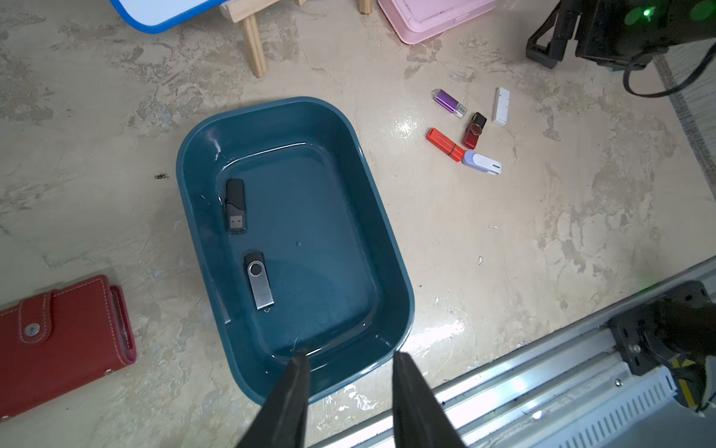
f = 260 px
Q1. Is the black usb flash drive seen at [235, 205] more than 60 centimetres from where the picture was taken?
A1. no

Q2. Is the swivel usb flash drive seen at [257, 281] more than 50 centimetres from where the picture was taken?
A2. no

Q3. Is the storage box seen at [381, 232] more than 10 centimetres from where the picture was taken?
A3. yes

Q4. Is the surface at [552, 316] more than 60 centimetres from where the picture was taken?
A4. no

